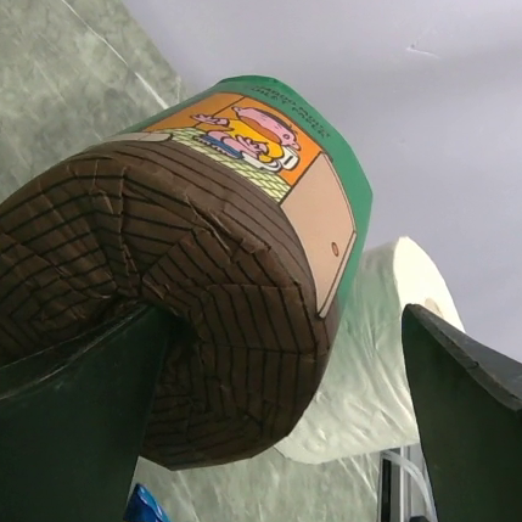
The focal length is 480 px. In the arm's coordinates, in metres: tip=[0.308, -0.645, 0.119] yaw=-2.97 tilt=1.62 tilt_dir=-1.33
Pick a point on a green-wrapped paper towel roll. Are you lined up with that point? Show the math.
Green-wrapped paper towel roll: at (217, 264)
Spot straight below the gripper: (282, 312)
Gap right in the picture ≈ -0.037 m
Gap up in the picture ≈ -0.014 m (as if seen from straight overhead; perspective puts the point's pixel above the landing spot)
Picture right, in the arm's axes = (cos(yaw), sin(yaw)) = (cos(-2.97), sin(-2.97)) = (-0.985, -0.171)
Picture up, in the arm's axes = (-sin(yaw), cos(yaw)) = (0.171, -0.985)
Move = gap right × picture right + gap up × picture up = -0.037 × (-0.985, -0.171) + (-0.014) × (0.171, -0.985) = (0.034, 0.020) m
New position = tip + move = (0.308, -0.645) + (0.034, 0.020) = (0.342, -0.625) m
Distance to move = √(0.034² + 0.020²) = 0.039 m
Lined up (within 0.02 m)? 0.039 ≥ 0.02, so no
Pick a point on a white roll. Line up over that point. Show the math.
White roll: at (382, 363)
Spot straight below the gripper: (282, 312)
Gap right in the picture ≈ 0.084 m
Gap up in the picture ≈ 0.026 m (as if seen from straight overhead; perspective puts the point's pixel below the landing spot)
Picture right, in the arm's axes = (cos(yaw), sin(yaw)) = (cos(-2.97), sin(-2.97)) = (-0.985, -0.171)
Picture up, in the arm's axes = (-sin(yaw), cos(yaw)) = (0.171, -0.985)
Move = gap right × picture right + gap up × picture up = 0.084 × (-0.985, -0.171) + 0.026 × (0.171, -0.985) = (-0.078, -0.040) m
New position = tip + move = (0.308, -0.645) + (-0.078, -0.040) = (0.230, -0.685) m
Distance to move = √((-0.078)² + (-0.040)²) = 0.088 m
Lined up to begin with (within 0.02 m)? 0.088 ≥ 0.02, so no
